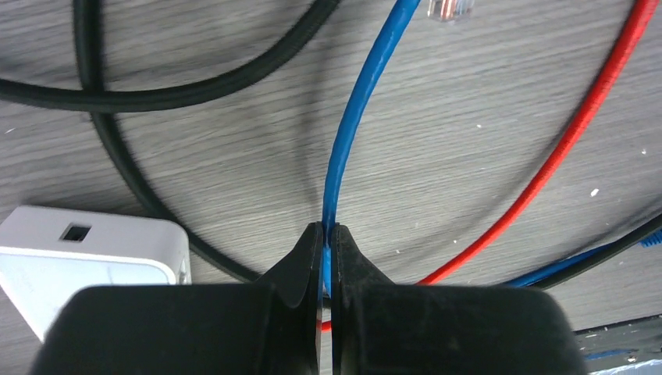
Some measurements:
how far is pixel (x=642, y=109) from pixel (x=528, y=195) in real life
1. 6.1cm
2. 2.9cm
1.
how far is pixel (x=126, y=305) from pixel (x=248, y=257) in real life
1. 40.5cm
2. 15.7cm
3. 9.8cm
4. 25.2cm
2.
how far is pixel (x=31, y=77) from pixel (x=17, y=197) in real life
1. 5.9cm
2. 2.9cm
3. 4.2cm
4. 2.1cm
1.
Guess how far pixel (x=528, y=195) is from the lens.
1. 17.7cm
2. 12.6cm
1.
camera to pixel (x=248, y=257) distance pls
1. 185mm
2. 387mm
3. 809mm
1.
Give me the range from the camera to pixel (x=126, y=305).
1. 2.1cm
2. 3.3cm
2.
